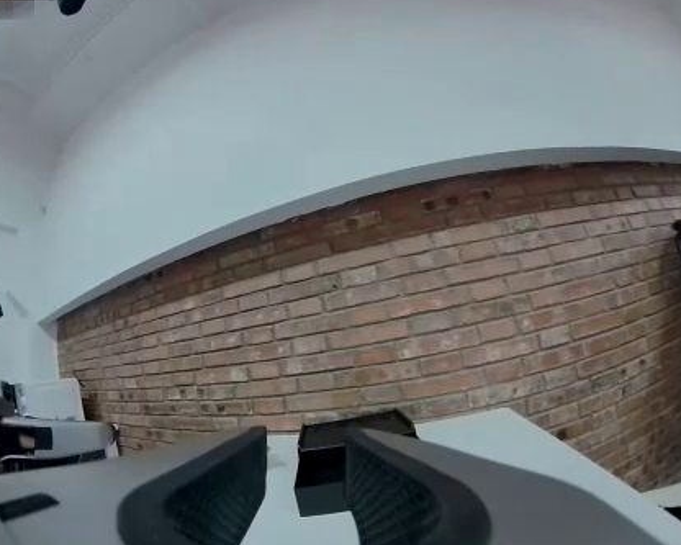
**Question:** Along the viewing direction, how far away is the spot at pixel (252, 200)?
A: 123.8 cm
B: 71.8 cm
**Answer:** B

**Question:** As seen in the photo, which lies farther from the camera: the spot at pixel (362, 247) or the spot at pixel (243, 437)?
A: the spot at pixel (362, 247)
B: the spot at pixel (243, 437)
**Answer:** A

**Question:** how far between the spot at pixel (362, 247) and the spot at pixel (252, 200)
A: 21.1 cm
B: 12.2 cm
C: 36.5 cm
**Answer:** C

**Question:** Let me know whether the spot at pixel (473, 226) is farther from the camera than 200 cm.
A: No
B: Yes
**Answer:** A

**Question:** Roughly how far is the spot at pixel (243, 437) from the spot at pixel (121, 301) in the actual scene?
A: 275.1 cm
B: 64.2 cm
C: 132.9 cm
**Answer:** C

